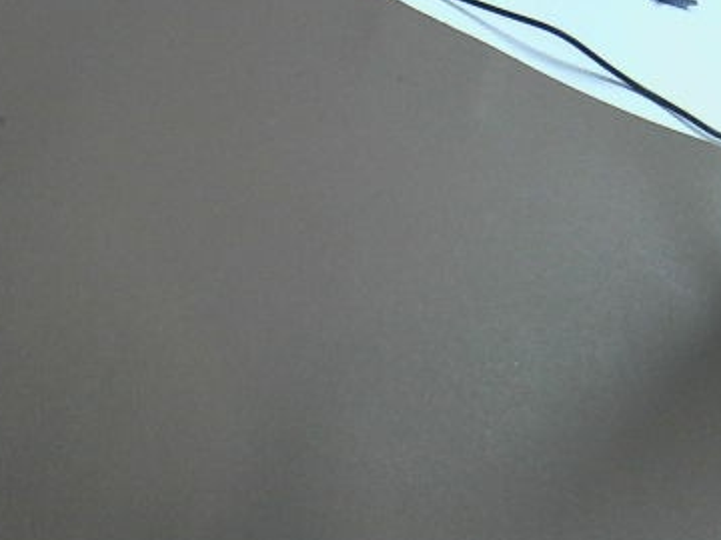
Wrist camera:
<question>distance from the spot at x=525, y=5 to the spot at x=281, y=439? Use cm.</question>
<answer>Just about 37.2 cm.</answer>
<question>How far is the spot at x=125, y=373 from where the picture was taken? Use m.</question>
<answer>Somewhere near 0.218 m.</answer>
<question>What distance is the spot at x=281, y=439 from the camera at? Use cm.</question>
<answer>Around 22.2 cm.</answer>
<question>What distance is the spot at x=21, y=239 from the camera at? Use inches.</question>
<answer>Maybe 8.9 in.</answer>
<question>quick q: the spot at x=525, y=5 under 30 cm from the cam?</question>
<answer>no</answer>
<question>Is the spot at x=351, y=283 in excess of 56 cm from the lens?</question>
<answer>no</answer>
